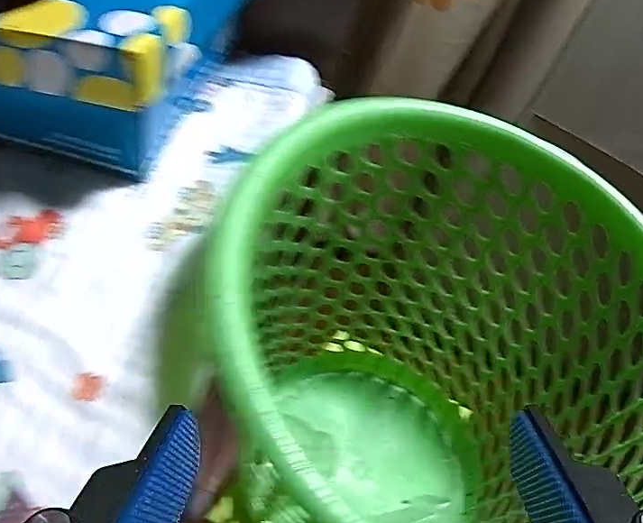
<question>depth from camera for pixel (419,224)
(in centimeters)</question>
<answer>35.5 centimeters.</answer>
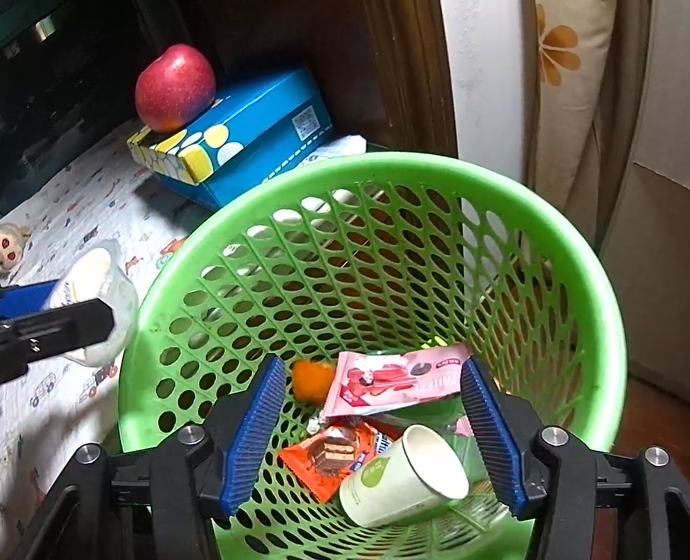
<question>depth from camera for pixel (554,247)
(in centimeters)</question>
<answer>17.4 centimeters.</answer>
